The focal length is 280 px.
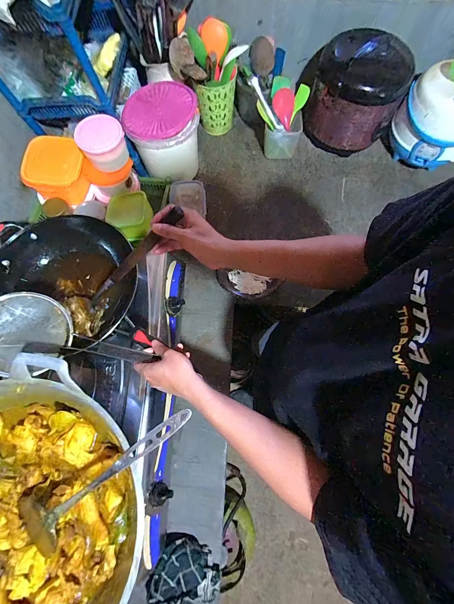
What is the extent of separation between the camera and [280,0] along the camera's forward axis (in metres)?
0.803

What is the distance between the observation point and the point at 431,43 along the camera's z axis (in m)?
0.865

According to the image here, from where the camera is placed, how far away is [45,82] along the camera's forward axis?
773 millimetres

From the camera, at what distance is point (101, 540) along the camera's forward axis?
17.11 inches

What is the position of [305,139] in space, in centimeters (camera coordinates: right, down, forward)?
(26.9, -56.0, 97.3)

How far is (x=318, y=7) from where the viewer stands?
80.6 centimetres

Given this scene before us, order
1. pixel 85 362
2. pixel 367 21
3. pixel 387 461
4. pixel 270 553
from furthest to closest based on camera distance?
pixel 270 553
pixel 367 21
pixel 85 362
pixel 387 461

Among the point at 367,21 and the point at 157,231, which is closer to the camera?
the point at 157,231

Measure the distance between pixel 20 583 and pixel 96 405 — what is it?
0.908 ft

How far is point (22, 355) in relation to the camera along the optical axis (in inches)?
17.81

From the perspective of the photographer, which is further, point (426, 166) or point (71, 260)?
point (426, 166)

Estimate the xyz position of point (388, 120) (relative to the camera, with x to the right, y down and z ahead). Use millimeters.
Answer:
(501, -566, 879)

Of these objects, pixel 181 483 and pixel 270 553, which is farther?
pixel 270 553

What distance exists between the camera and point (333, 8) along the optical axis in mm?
803

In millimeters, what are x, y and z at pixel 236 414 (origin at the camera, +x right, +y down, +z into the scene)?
(14, 167, 418)

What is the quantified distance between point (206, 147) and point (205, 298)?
1.757ft

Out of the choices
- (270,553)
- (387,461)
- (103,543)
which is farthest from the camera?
(270,553)

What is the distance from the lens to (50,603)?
0.418 meters

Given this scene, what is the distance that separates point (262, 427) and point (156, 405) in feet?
1.039

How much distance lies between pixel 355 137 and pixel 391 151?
0.169 m

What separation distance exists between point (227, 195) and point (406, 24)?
706 millimetres

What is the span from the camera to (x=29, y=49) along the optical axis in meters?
0.697

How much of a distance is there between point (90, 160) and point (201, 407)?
66.5 centimetres
